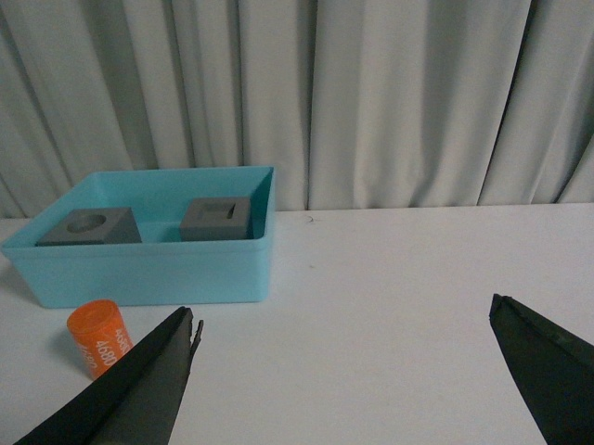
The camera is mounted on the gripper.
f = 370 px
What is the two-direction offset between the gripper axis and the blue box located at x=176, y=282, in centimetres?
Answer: Left 16.1 cm, then down 22.2 cm
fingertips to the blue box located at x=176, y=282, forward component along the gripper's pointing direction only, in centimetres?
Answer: 29.0 cm
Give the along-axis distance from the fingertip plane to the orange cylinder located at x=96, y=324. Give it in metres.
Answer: 0.178 m
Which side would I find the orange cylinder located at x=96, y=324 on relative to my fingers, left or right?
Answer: Left
